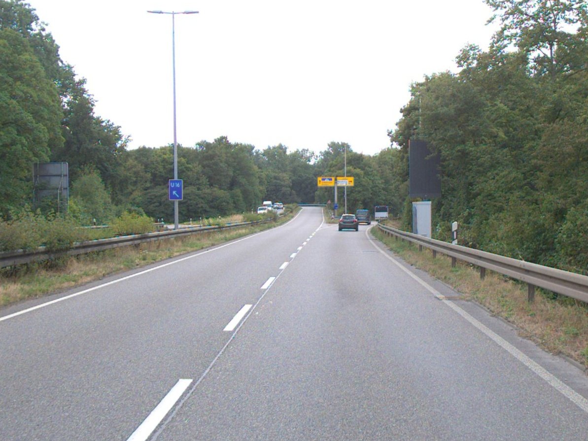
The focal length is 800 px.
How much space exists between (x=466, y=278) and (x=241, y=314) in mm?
6677

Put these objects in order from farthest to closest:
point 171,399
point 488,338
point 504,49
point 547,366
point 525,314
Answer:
point 504,49 → point 525,314 → point 488,338 → point 547,366 → point 171,399

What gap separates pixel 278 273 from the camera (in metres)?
20.1

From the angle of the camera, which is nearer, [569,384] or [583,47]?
[569,384]

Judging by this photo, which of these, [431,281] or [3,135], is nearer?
[431,281]

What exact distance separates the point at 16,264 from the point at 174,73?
71.4 ft

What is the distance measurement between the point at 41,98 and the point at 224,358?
159 feet

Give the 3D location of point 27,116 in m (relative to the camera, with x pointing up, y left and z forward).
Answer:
(6.07, 16.17, 49.53)

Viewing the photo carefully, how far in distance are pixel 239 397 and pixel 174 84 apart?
3150 cm

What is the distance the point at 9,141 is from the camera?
1910 inches

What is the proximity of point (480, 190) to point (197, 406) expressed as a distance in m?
28.7

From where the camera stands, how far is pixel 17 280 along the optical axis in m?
16.4

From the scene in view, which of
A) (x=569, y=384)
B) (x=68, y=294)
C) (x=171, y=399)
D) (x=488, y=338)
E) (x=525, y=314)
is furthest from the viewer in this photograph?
(x=68, y=294)

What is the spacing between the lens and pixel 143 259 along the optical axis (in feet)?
78.6

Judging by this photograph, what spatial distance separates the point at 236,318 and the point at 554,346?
15.1 feet

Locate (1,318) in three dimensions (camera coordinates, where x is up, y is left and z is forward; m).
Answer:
(-1.31, 4.12, 11.53)

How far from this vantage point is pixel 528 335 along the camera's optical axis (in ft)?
32.5

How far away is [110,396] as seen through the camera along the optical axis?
6.70 m

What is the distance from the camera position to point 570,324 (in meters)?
9.74

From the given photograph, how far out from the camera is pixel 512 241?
84.2 ft

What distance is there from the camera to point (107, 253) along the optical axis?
74.2 feet

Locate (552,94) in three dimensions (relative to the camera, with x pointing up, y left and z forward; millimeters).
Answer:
(5724, -12345, 37272)

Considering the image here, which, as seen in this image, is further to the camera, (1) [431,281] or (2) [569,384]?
(1) [431,281]
